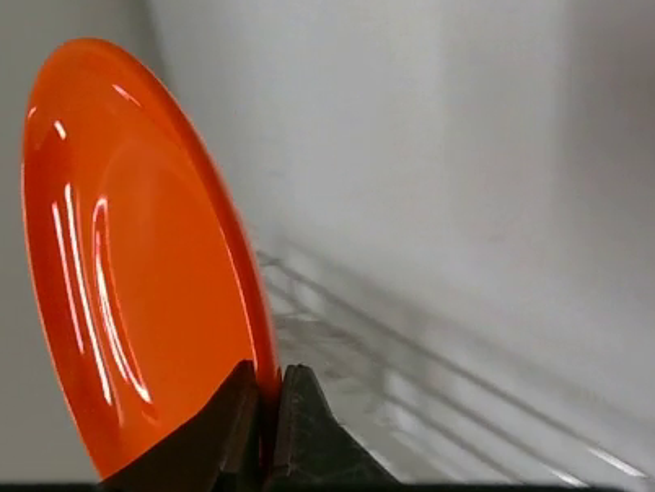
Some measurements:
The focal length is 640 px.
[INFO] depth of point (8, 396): 25 in.
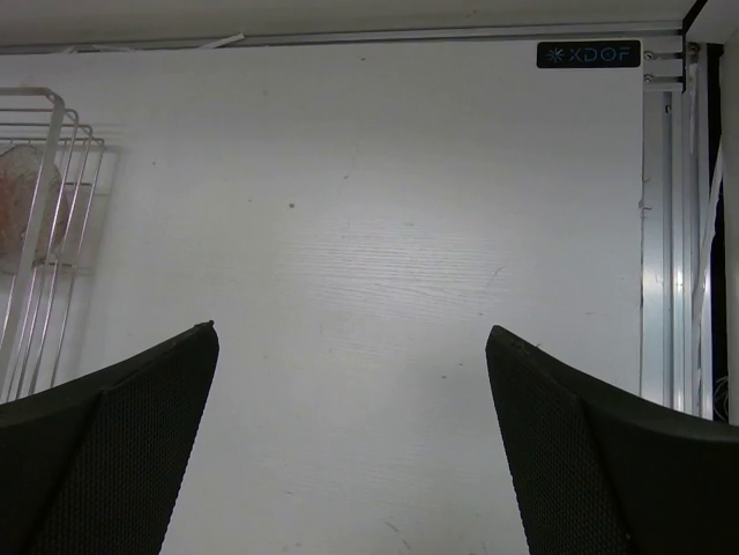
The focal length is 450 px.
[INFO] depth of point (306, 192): 22 in.
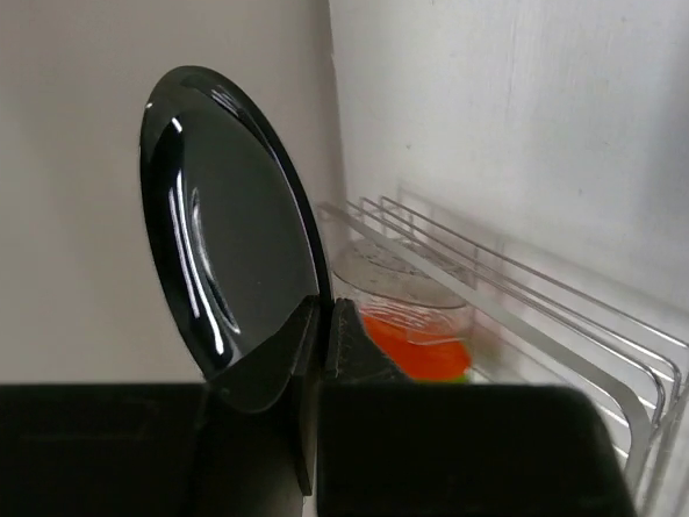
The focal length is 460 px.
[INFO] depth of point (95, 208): 22 in.
